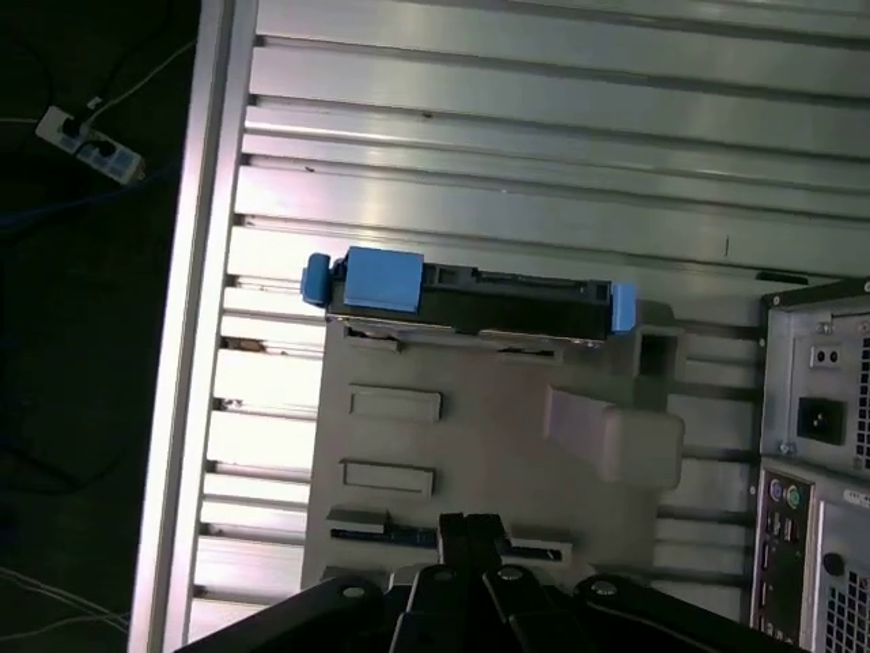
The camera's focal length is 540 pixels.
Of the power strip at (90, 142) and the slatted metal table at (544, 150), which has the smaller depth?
The slatted metal table
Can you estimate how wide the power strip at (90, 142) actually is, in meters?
0.074 m
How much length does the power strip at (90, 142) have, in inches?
9.7 in
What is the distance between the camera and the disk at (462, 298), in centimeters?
19.1 cm
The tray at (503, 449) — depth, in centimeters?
33.5 cm
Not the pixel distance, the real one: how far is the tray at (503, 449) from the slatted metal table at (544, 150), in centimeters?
19.4 cm
